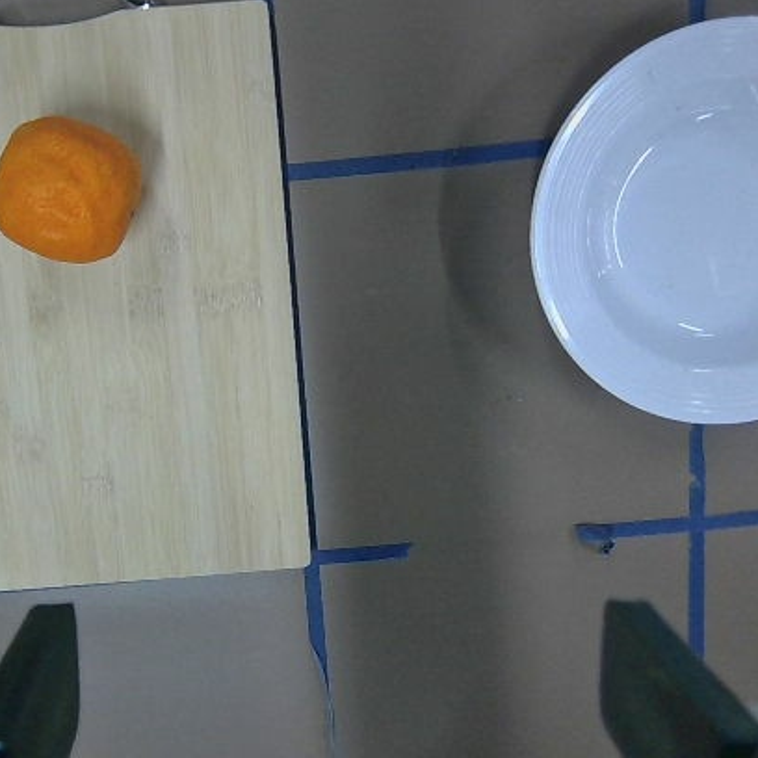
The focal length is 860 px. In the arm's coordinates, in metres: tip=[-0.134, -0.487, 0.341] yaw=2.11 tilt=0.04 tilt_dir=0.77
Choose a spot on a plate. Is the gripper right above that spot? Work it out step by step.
Plate: at (695, 199)
Where the gripper would land: (285, 324)
Error right in the picture ~ 0.236 m
Error up in the picture ~ 0.066 m
Picture right, in the arm's axes = (cos(yaw), sin(yaw)) = (cos(2.11), sin(2.11)) = (-0.513, 0.858)
Picture up, in the arm's axes = (-sin(yaw), cos(yaw)) = (-0.858, -0.513)
Move = error right * picture right + error up * picture up = 0.236 * (-0.513, 0.858) + 0.066 * (-0.858, -0.513) = (-0.178, 0.169) m
New position = tip + move = (-0.134, -0.487) + (-0.178, 0.169) = (-0.312, -0.318) m
Distance to move = sqrt((-0.178)**2 + 0.169**2) = 0.245 m
Lined up (within 0.02 m)? 0.245 >= 0.02, so no
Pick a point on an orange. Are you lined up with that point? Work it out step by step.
Orange: at (64, 196)
Where the gripper would land: (285, 324)
Error right in the picture ~ -0.107 m
Error up in the picture ~ 0.077 m
Picture right, in the arm's axes = (cos(yaw), sin(yaw)) = (cos(2.11), sin(2.11)) = (-0.513, 0.858)
Picture up, in the arm's axes = (-sin(yaw), cos(yaw)) = (-0.858, -0.513)
Move = error right * picture right + error up * picture up = -0.107 * (-0.513, 0.858) + 0.077 * (-0.858, -0.513) = (-0.011, -0.131) m
New position = tip + move = (-0.134, -0.487) + (-0.011, -0.131) = (-0.145, -0.618) m
Distance to move = sqrt((-0.011)**2 + (-0.131)**2) = 0.131 m
Lined up (within 0.02 m)? 0.131 >= 0.02, so no
